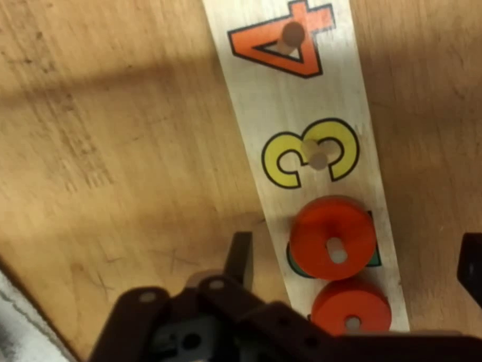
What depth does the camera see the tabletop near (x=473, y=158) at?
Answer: 0.178 m
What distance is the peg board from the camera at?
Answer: 0.167 m
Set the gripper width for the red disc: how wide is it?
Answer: 0.038 m
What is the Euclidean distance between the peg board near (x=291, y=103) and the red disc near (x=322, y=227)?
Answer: 0.056 m
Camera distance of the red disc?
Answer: 0.171 m
